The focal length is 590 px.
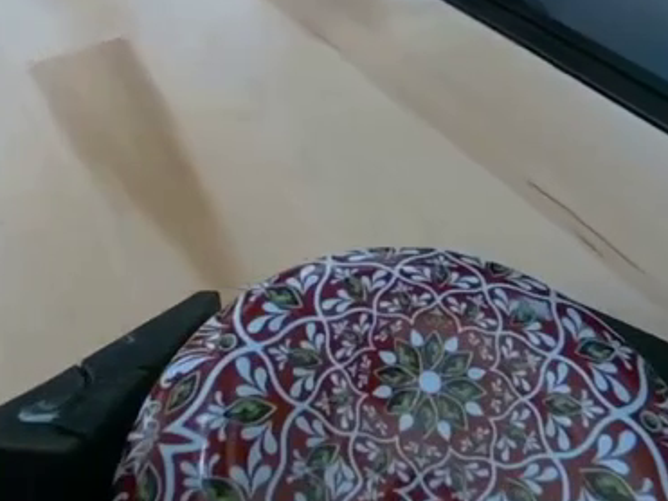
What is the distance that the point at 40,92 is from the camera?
157 millimetres

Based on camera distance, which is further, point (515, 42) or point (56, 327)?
point (515, 42)

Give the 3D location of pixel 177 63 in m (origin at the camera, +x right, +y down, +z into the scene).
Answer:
(-0.045, -0.054, 0.166)

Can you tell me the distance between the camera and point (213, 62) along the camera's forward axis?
16.7cm

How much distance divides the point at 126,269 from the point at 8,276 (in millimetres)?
24

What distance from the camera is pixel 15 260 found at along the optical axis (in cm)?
12.1

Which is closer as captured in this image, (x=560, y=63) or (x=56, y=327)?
(x=56, y=327)

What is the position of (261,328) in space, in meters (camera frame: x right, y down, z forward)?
(-0.009, 0.010, 0.074)

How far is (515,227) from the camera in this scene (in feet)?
0.432

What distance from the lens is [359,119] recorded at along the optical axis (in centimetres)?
15.3

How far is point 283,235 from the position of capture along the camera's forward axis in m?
0.128

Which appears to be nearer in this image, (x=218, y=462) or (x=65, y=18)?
(x=218, y=462)

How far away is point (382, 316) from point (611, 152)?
4.07 inches

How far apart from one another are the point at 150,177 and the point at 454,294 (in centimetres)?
8.9

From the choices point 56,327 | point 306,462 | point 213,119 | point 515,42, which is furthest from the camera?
point 515,42

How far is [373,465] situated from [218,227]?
78 millimetres

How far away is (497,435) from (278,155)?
96 mm

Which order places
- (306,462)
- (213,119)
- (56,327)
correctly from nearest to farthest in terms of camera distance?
(306,462)
(56,327)
(213,119)

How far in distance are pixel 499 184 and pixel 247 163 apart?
6.1 centimetres

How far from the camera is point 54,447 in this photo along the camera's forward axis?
0.058 meters

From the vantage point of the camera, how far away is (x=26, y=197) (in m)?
0.132

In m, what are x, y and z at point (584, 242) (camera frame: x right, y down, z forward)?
(0.055, -0.002, 0.130)

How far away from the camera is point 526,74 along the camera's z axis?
0.546ft
